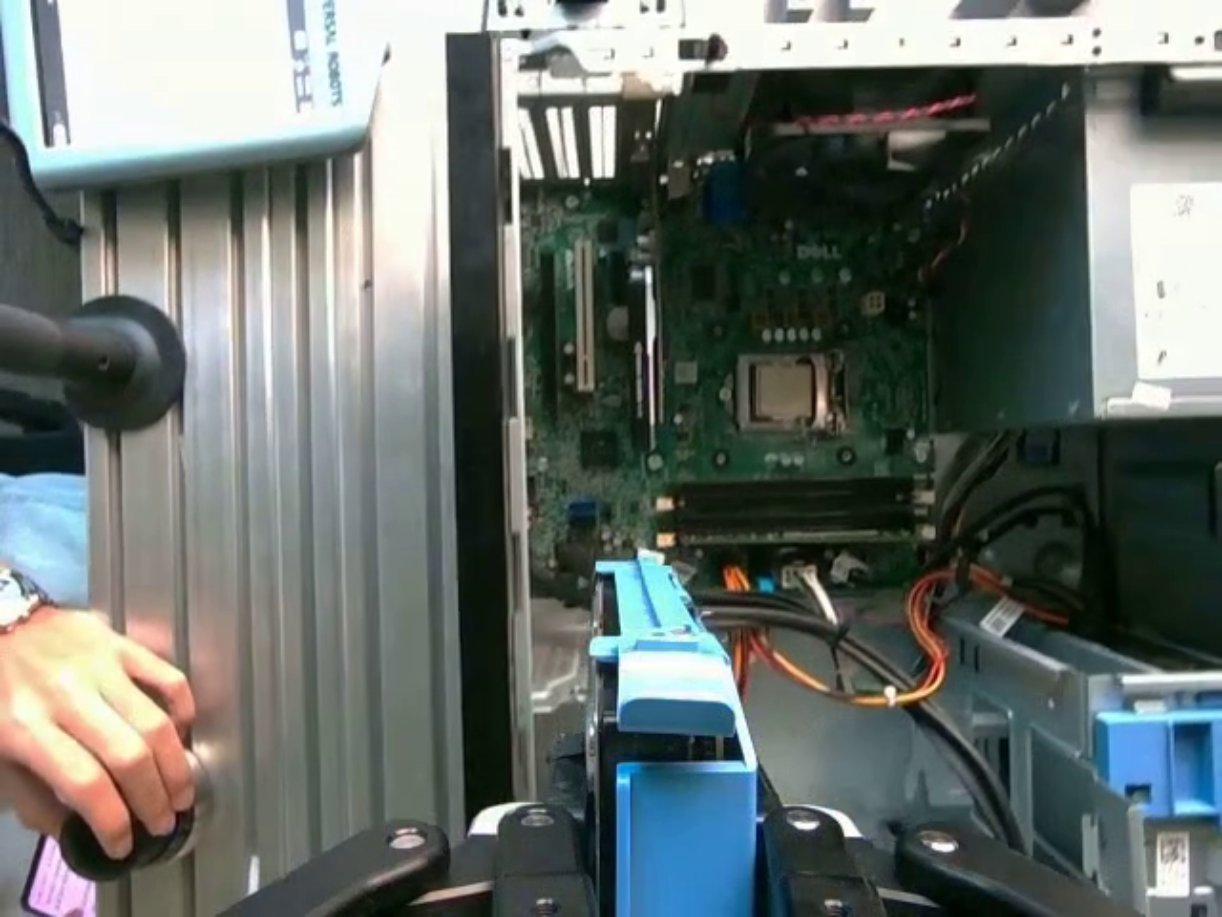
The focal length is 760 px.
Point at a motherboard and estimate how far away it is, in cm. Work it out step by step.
Location: (728, 371)
Edges: (723, 560), (729, 220)
Apparent size = √((729 - 723)² + (560 - 220)²) = 340 px
True size ≈ 19.9 cm
Distance = focal length × true size / apparent size = 760 × 19.9 / 340 = 44.5 cm
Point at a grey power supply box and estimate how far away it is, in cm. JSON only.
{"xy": [1079, 287], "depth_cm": 31.3}
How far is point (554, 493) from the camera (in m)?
0.44
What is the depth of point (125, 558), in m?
0.46
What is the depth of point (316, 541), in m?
0.46
